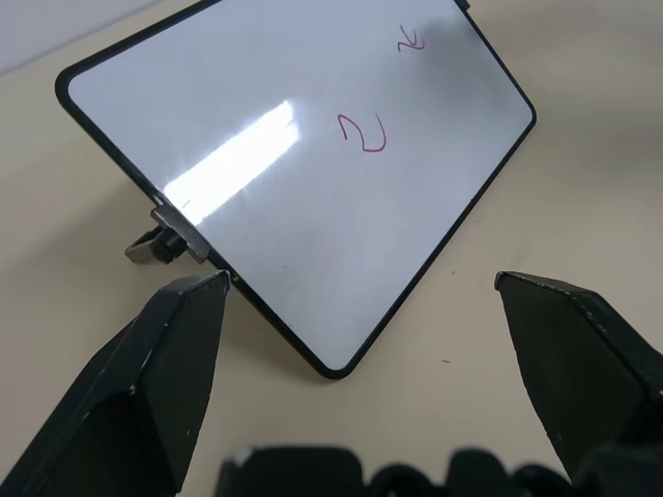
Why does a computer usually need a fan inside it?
A fan moves air over the hot parts so they don't overheat.

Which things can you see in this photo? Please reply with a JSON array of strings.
["white board with black rim", "red marker scribbles", "metal clamp with black knob", "two dark gripper fingers", "beige surface"]

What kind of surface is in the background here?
A plain beige surface

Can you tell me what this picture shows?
A glossy white board with a black rim and red marker scribbles is seen on a plain beige surface, with two dark gripper fingers in the foreground.

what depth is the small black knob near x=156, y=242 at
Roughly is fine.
18 cm.

